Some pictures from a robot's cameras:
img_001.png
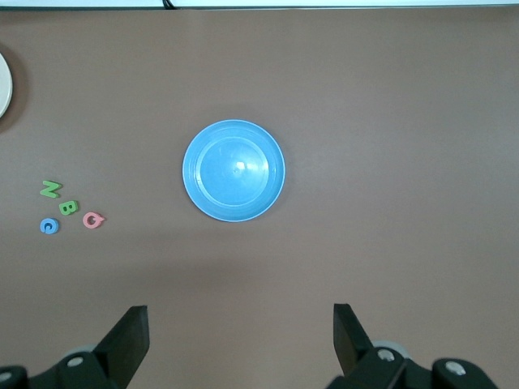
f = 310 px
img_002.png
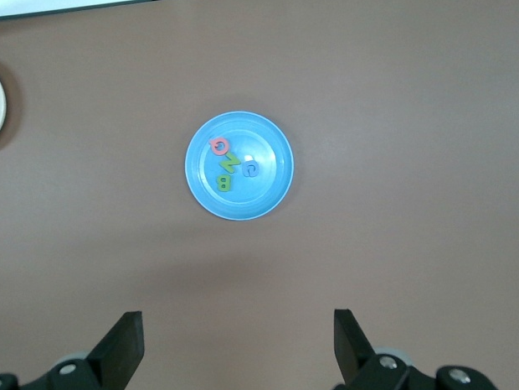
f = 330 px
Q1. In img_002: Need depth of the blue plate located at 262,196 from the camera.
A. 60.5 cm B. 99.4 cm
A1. A

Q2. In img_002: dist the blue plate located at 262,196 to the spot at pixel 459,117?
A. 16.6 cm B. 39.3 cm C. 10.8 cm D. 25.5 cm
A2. B

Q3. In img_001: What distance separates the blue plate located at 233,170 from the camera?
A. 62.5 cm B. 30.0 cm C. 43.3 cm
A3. A

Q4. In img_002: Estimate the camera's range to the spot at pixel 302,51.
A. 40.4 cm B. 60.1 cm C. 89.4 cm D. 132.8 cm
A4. B

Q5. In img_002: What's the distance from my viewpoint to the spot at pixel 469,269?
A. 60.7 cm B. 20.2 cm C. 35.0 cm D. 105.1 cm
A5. A

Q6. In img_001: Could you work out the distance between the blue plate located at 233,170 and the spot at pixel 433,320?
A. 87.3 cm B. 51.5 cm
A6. B

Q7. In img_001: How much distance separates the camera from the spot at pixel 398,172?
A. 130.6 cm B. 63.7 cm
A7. B

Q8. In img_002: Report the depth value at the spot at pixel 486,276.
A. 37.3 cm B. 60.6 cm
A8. B

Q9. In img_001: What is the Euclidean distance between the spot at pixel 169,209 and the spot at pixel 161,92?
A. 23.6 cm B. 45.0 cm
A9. A

